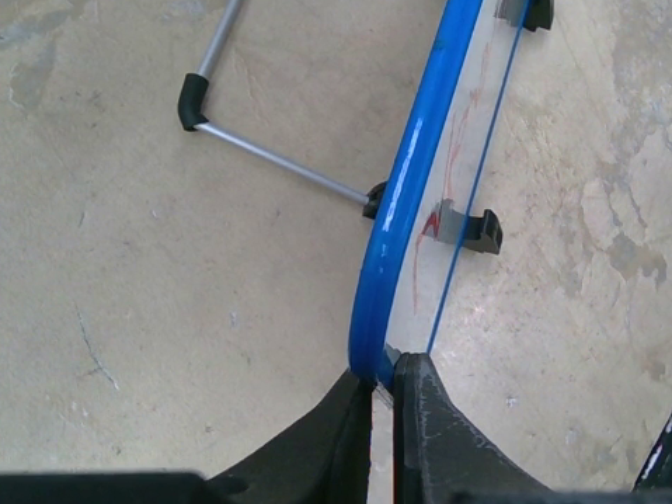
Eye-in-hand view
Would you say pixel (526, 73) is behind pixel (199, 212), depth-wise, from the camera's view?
yes

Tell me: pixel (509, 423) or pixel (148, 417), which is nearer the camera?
pixel (148, 417)

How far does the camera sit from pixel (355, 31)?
33.1 cm

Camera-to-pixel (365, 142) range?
32.1 cm

